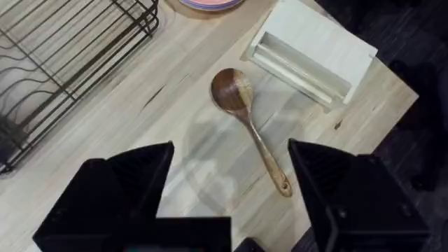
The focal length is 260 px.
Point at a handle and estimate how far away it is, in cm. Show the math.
Pixel: (277, 175)
Edge pixels: (249, 121), (289, 197)
Apparent size = sqrt((289 - 249)**2 + (197 - 121)**2) = 86 px
True size ~ 14.5 cm
Distance = focal length * true size / apparent size = 260 * 14.5 / 86 = 43.8 cm
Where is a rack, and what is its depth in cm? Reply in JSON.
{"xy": [68, 38], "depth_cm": 44.7}
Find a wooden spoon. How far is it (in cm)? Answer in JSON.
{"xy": [232, 94], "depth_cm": 43.9}
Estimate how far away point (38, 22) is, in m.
0.447
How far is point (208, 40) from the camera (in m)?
0.466
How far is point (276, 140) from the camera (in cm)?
45.1
